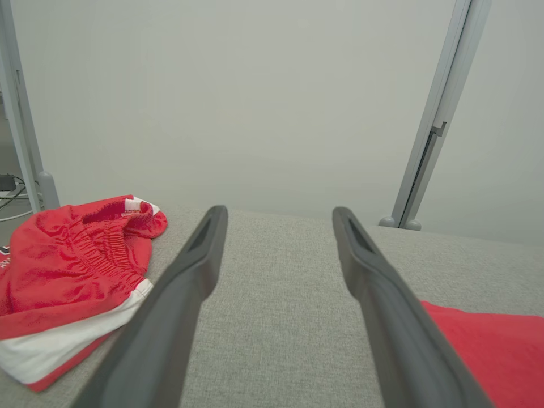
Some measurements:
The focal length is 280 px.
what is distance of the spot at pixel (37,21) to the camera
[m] 0.618 m
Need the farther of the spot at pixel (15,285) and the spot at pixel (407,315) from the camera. The spot at pixel (15,285)
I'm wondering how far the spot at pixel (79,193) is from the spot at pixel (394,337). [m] 0.954 m
